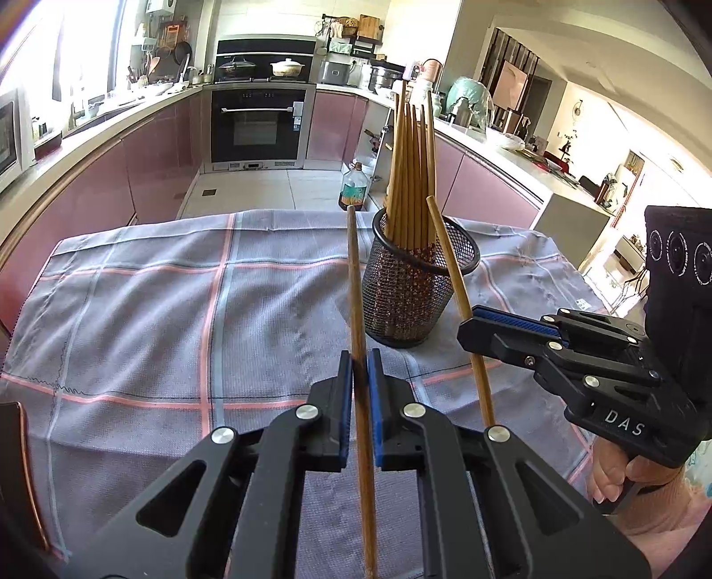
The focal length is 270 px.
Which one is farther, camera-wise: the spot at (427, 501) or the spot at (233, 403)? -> The spot at (233, 403)
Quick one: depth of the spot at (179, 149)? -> About 128.1 cm
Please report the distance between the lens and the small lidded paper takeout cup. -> I can't tell, because I don't see any small lidded paper takeout cup.
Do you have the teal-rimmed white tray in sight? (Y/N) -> N
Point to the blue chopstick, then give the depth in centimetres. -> I can't find the blue chopstick in this picture.
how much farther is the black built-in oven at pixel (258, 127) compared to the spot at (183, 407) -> About 171.4 cm
